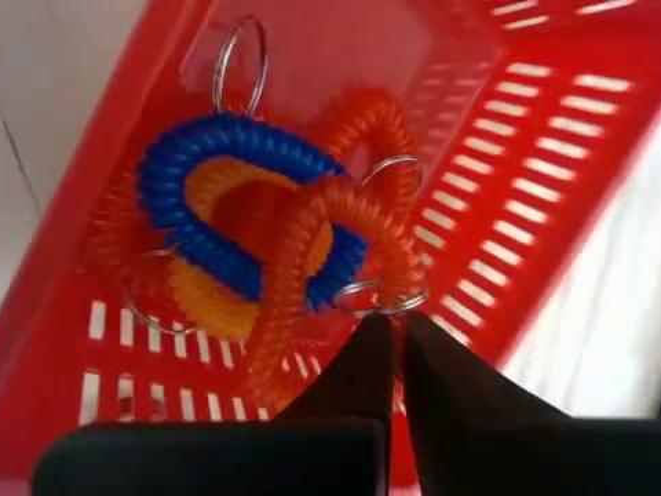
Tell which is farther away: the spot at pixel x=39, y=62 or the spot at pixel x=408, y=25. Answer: spot at pixel x=408, y=25
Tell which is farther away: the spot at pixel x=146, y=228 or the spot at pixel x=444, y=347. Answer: spot at pixel x=146, y=228
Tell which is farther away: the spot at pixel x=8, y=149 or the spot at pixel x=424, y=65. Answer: spot at pixel x=424, y=65
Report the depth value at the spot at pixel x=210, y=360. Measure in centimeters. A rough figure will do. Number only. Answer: 12
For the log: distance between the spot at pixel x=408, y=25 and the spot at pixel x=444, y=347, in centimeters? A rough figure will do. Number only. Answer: 9
